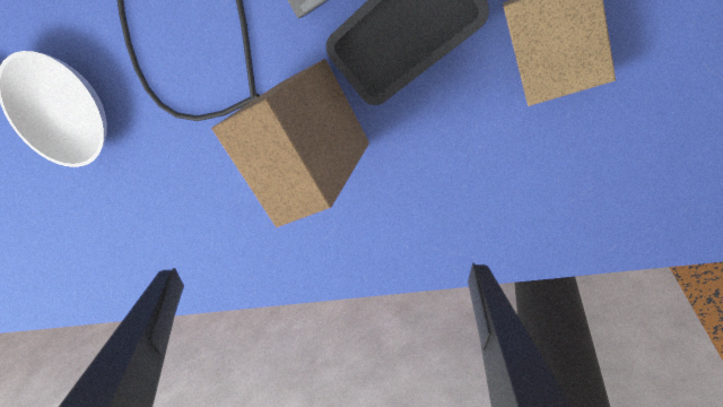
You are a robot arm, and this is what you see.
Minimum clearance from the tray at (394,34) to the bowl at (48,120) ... 20.2 cm
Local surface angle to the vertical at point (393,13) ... 90°
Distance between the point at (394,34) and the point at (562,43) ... 10.6 cm
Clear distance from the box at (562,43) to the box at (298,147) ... 11.8 cm
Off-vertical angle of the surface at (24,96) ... 44°
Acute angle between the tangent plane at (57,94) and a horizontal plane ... 0°
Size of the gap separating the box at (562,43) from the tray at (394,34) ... 0.9 cm
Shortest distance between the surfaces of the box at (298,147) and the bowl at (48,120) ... 15.4 cm
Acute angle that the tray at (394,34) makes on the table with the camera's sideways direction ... 41°
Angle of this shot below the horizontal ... 58°
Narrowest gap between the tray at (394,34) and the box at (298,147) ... 0.9 cm
